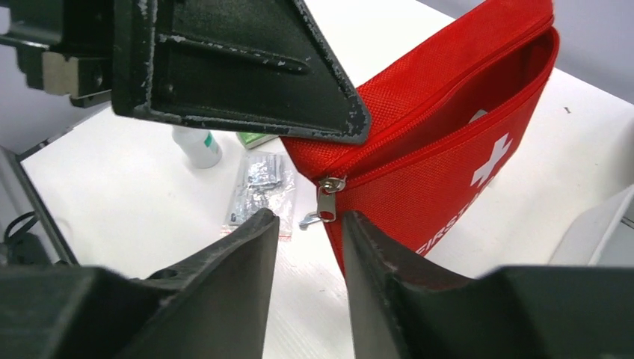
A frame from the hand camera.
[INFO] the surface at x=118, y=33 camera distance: 0.082 m
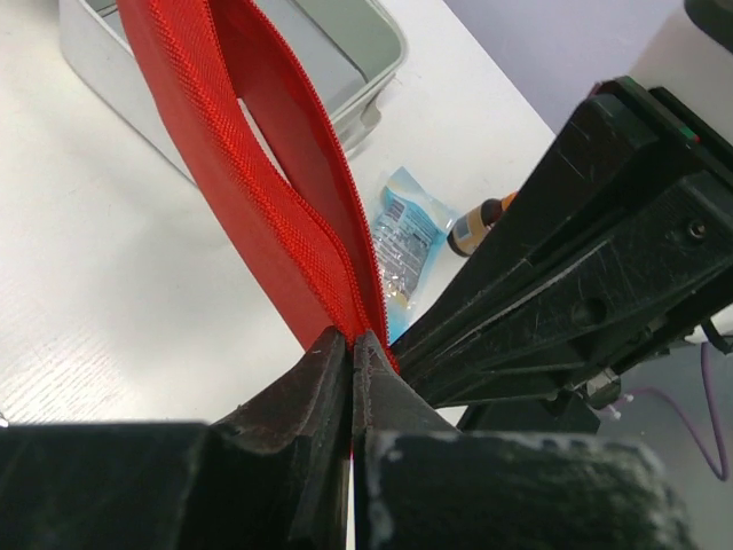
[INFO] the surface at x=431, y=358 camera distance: 0.166 m
